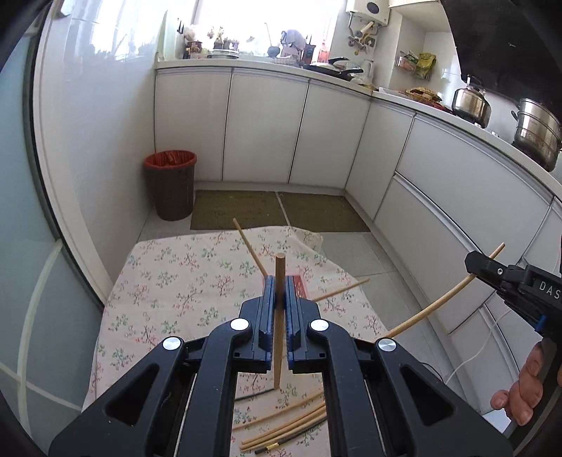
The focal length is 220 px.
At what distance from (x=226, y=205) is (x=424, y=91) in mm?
1434

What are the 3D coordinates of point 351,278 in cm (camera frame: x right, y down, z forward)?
(18.8, 13.0, 54.6)

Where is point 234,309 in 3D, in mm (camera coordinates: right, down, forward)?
(-97, 166, 424)

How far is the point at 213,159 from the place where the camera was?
3.698ft

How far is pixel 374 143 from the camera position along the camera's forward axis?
42.41 inches

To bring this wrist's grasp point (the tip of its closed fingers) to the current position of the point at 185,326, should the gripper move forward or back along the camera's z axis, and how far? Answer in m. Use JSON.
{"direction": "forward", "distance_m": 0.238}

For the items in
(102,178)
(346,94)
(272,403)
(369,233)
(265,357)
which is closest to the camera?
(265,357)

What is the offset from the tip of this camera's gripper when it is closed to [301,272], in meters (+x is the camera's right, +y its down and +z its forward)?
(0.051, 0.073, 0.407)

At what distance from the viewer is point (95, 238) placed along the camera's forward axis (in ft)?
1.57

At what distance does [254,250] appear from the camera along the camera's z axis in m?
0.56

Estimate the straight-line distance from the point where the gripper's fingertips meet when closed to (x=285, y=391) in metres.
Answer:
0.30

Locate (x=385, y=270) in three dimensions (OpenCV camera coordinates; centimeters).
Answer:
(51.7, 20.3, 97.6)

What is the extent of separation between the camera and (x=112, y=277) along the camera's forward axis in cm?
57.8

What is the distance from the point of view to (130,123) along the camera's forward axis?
63.7 centimetres

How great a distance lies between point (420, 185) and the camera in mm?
791

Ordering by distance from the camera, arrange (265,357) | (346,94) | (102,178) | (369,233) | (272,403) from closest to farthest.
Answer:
(265,357)
(272,403)
(102,178)
(346,94)
(369,233)

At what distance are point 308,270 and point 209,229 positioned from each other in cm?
62.5

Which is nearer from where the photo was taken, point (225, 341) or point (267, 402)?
point (225, 341)

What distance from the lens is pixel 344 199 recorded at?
4.830 ft

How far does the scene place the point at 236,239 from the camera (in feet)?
1.88

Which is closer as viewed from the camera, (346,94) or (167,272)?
(167,272)

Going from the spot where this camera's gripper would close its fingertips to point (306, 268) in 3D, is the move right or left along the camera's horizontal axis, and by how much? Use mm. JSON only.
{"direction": "right", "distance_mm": 65}

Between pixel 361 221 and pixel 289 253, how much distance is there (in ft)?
2.84

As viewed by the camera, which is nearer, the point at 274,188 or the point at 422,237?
the point at 422,237

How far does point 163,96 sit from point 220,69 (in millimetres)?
319

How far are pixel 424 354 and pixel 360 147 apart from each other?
117.9 cm

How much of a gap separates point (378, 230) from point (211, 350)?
4.001 ft
